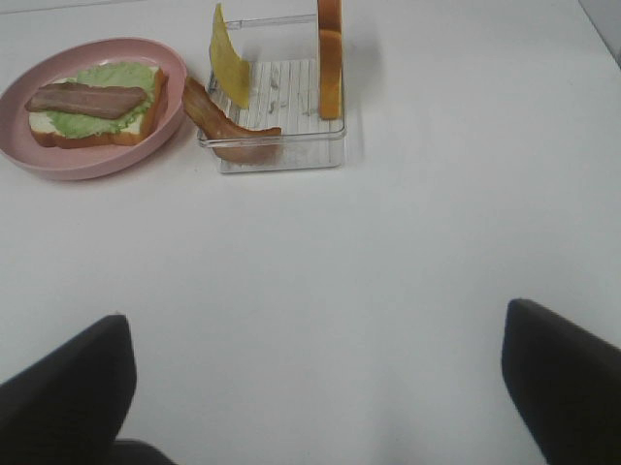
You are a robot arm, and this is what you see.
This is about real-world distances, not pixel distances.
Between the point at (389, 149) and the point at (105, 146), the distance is 11 in.
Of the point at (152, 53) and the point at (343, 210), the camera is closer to the point at (343, 210).
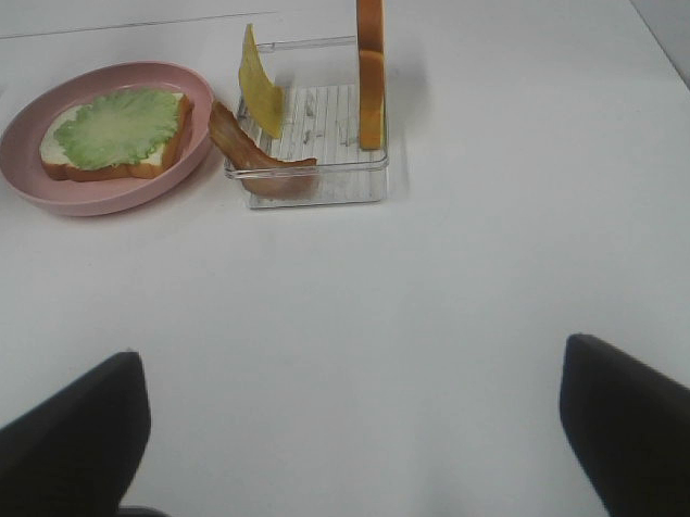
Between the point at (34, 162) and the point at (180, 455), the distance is 13 in.
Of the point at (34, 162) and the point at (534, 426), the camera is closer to the point at (534, 426).
